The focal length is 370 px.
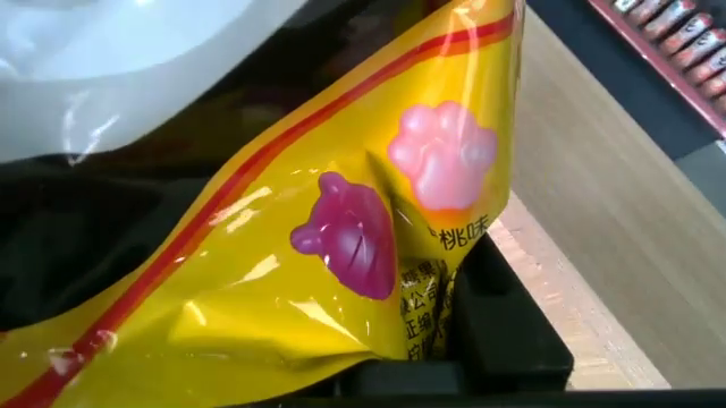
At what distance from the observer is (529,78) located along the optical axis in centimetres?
34.7
